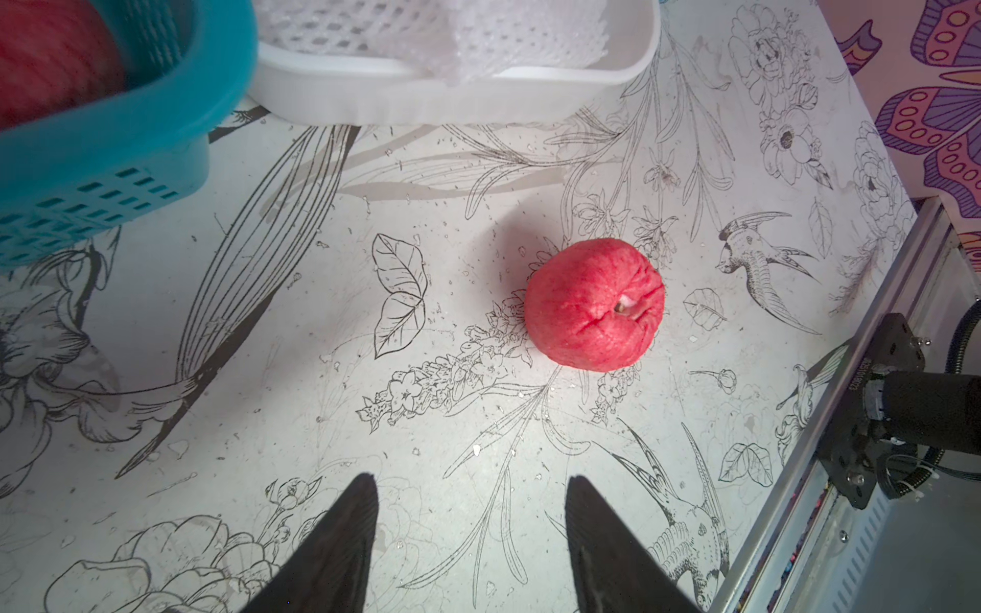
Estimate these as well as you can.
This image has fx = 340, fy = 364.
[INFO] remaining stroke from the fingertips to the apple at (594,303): 0.086 metres
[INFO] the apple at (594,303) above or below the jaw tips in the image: above
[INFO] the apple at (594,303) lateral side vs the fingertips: right
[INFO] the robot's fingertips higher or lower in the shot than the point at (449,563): higher
